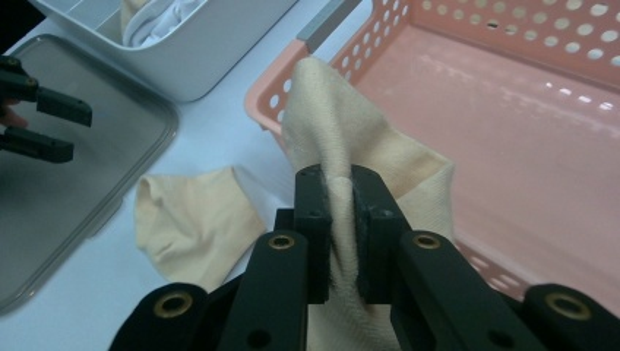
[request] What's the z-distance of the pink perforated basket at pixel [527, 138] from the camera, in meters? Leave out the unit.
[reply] 0.24
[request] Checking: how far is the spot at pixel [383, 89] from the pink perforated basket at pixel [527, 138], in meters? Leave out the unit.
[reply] 0.12
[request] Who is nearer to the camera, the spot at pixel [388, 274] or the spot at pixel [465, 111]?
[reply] spot at pixel [388, 274]
